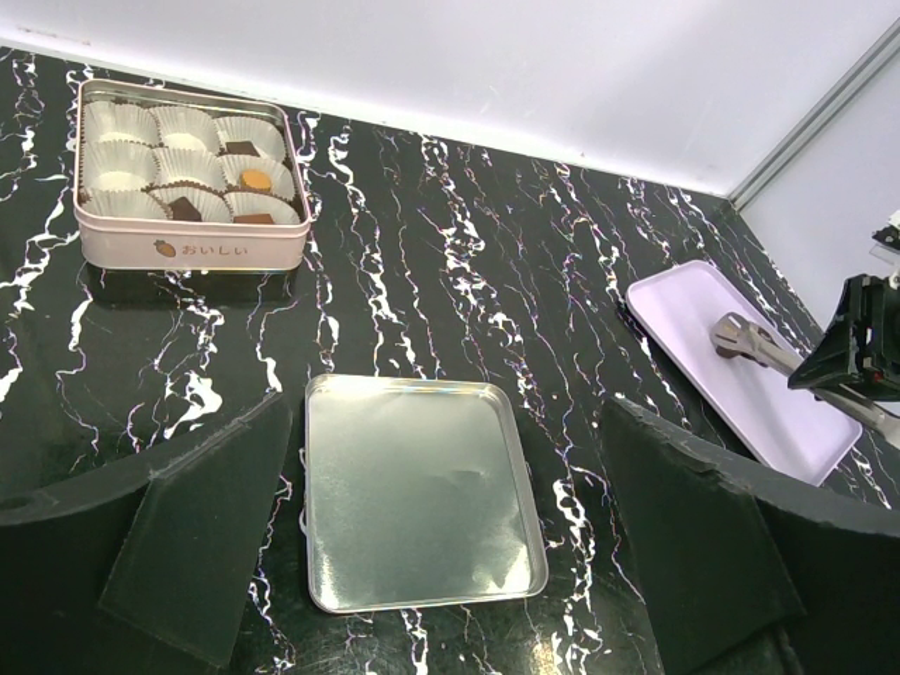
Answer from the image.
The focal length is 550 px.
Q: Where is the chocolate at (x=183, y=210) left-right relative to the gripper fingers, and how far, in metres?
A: Roughly 0.236 metres left for the chocolate at (x=183, y=210).
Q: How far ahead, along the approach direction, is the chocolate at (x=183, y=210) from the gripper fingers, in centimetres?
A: Around 31.5 centimetres forward.
